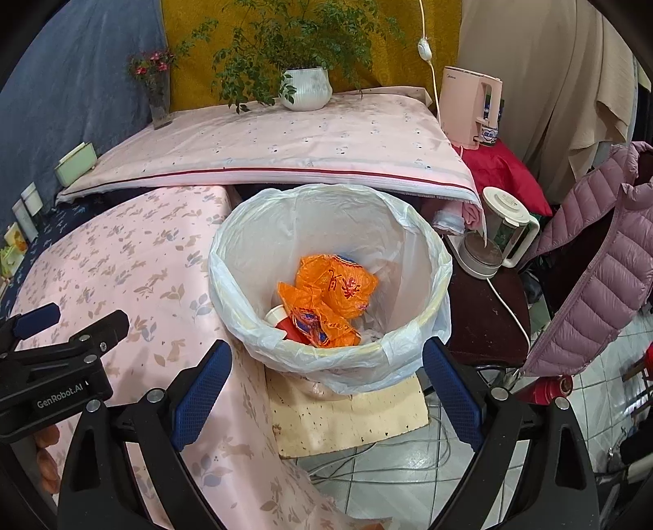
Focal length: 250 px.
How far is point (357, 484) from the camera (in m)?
0.626
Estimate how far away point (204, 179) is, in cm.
40.1
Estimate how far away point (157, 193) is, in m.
0.415
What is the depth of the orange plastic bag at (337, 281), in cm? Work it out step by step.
Physical size ≈ 12.6 cm
Opposite edges: (301, 258), (368, 302)
Size in pixels = √((368 - 301)² + (302 - 258)²) = 80 px
Distance from the camera = focal length × physical size / size in pixels = 250 × 12.6 / 80 = 39.4 cm
